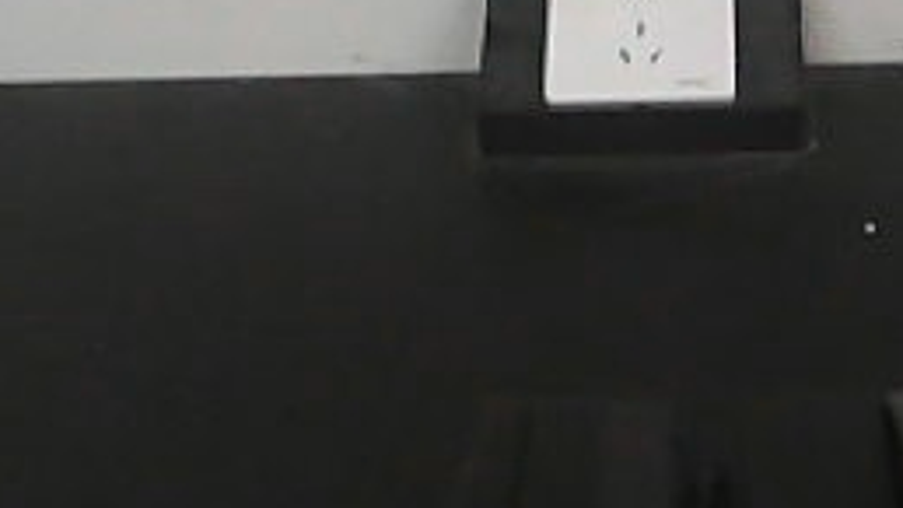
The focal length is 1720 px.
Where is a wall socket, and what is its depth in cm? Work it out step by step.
Position in the image: (638, 12)
Endpoints: (547, 26), (733, 26)
Apparent span = 733 - 547 = 186 px
Actual span ≈ 8.4 cm
Depth = focal length * actual span / apparent span = 1720 * 8.4 / 186 = 77.7 cm
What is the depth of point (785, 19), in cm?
78.3
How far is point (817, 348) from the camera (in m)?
0.640
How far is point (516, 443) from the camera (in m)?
0.107
